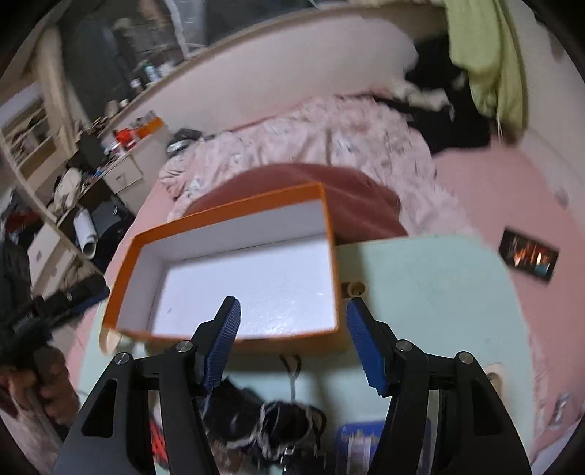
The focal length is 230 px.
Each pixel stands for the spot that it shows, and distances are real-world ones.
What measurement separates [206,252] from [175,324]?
103mm

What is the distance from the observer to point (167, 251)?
28.4cm

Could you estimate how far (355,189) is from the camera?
0.256m

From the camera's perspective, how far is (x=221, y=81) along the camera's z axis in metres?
1.049

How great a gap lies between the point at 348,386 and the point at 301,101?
131.6 cm

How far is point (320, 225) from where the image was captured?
24.3 centimetres

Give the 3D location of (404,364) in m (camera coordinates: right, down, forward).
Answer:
(0.043, 0.045, 0.065)

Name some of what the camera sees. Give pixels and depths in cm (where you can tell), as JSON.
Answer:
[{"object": "blue packet", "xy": [358, 442]}, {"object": "dark card", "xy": [530, 258]}, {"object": "table", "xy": [439, 292], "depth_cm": 16.5}]

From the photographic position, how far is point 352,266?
216mm

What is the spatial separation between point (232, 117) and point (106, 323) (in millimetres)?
1388

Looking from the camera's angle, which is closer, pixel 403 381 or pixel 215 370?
pixel 403 381

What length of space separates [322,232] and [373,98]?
92.4 cm

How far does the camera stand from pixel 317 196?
21.9 cm

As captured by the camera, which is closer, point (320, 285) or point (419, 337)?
point (419, 337)

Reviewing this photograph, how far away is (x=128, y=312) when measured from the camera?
22.3 centimetres

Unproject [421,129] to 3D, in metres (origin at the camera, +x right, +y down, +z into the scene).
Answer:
(0.453, -0.376, 0.590)

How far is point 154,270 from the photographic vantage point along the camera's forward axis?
0.924 feet

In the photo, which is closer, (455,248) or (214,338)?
(214,338)
